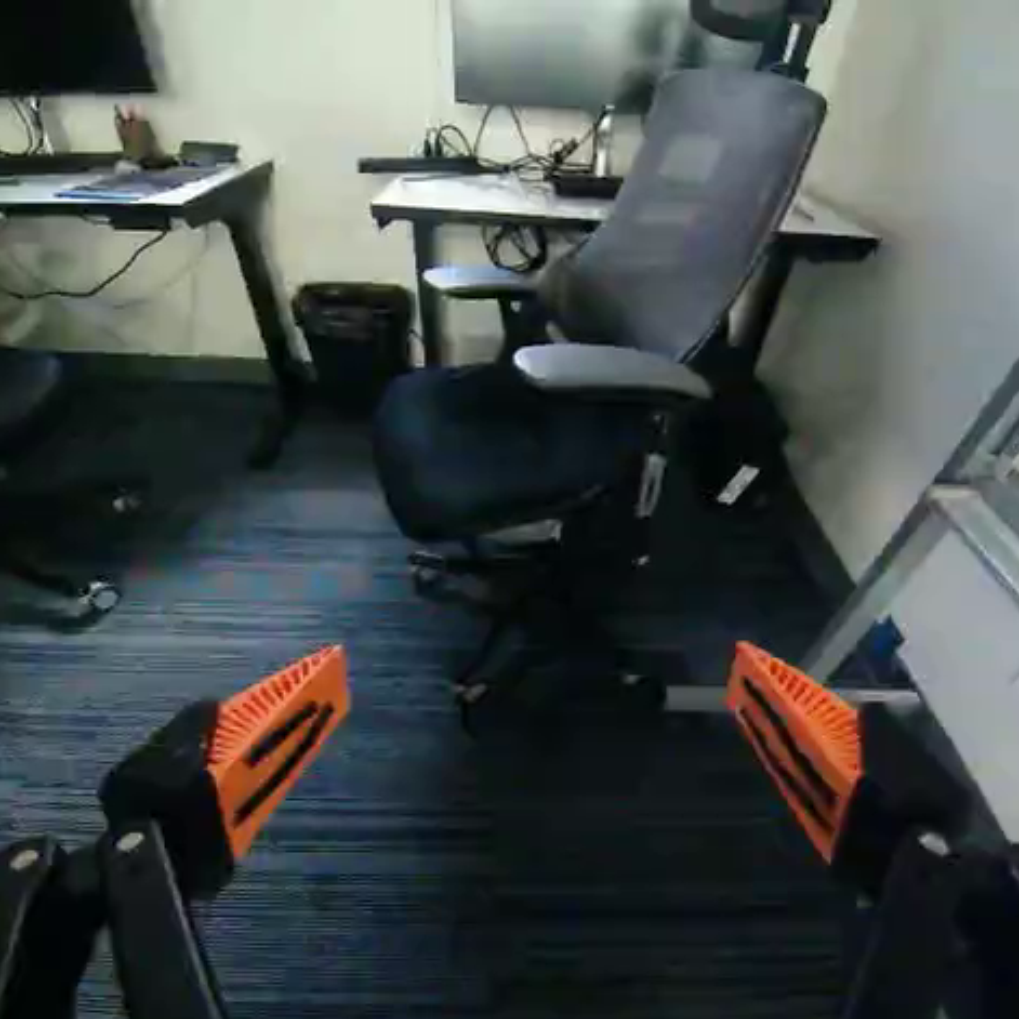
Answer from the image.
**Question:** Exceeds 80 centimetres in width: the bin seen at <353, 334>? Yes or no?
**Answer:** no

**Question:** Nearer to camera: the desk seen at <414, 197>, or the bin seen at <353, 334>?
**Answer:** the desk

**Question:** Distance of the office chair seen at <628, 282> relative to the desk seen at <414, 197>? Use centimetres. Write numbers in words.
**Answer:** seventy centimetres

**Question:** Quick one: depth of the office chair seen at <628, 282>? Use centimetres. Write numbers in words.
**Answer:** eighty-one centimetres

